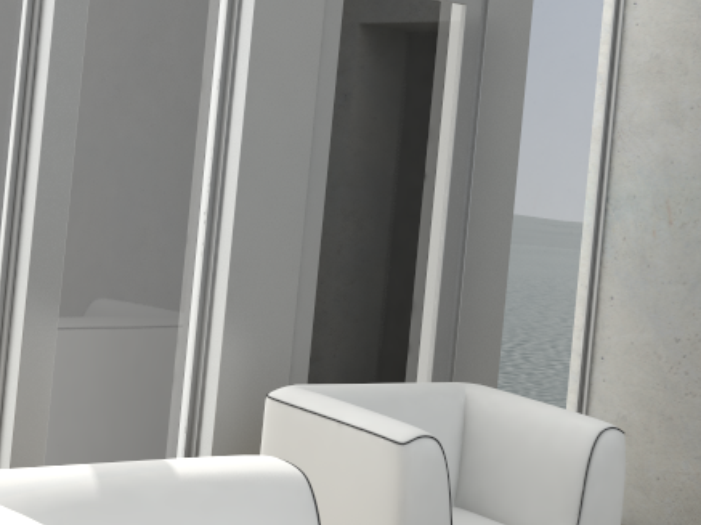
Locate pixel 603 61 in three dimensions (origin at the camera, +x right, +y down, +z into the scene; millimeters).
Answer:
(1074, -849, 5982)

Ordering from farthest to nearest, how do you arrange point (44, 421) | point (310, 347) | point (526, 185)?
point (526, 185) > point (310, 347) > point (44, 421)

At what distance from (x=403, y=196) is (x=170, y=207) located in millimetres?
963

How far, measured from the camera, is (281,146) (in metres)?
4.75

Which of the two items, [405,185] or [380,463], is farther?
[405,185]

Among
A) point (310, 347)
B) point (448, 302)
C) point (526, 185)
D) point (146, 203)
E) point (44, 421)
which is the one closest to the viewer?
point (44, 421)

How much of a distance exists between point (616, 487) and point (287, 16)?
1.85 meters

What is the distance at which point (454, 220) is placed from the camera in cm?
536

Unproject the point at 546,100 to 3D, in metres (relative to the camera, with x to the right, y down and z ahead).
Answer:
(0.80, -0.66, 5.77)

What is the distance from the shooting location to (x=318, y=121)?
4866mm

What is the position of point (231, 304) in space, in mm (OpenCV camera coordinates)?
(-389, 135, 4685)

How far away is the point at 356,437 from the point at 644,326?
2.45m

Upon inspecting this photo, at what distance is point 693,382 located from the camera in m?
5.70

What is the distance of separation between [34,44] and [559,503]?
202 centimetres

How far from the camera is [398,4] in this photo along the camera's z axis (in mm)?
5065

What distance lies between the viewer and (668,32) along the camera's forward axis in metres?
5.81

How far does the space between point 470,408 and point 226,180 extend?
1094 millimetres

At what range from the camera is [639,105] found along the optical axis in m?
5.92

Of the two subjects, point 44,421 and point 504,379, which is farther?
point 504,379

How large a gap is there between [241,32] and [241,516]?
2138 mm

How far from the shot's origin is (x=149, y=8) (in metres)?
4.48

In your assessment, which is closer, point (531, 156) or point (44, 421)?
point (44, 421)

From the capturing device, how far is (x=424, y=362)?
5351 millimetres
